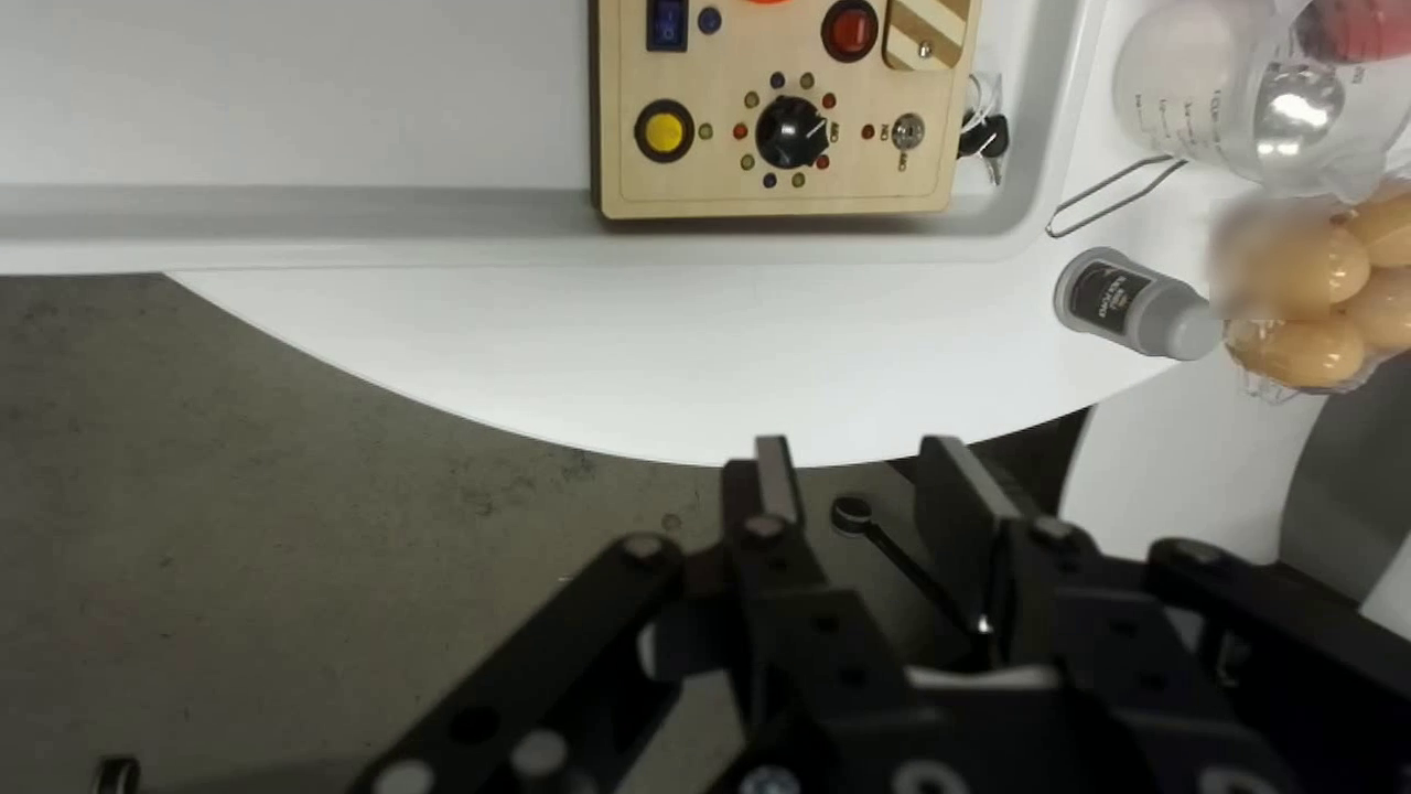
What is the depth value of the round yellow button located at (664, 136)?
12.0 inches
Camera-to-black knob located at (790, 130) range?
12.2 inches
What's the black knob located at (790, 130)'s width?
1.1 inches
